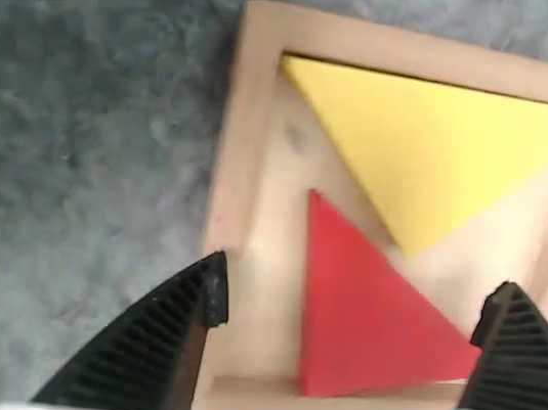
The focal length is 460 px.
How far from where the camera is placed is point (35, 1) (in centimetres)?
10.6

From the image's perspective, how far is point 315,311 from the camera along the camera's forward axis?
0.142 m

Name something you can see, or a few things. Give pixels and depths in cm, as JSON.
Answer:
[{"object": "red triangle", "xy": [363, 308], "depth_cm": 14.5}]

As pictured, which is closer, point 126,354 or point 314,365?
point 126,354

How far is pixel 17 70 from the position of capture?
0.362 ft

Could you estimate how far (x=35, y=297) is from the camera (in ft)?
0.433

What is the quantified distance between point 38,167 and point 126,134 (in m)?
0.024

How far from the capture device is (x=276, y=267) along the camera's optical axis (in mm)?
141

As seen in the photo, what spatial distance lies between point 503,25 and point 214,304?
11.1 centimetres

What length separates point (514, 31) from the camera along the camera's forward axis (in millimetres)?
132

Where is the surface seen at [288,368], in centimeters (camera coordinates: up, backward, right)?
(-5.5, -15.6, 0.5)

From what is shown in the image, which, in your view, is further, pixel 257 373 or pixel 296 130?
pixel 257 373

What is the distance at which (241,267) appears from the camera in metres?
0.138

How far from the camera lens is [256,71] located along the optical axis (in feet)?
0.374

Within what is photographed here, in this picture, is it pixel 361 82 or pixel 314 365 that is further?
pixel 314 365

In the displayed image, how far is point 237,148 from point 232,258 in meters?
0.033

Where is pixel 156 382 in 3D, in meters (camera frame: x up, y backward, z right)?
(-0.033, -0.086, -0.022)

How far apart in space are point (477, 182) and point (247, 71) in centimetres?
7.7
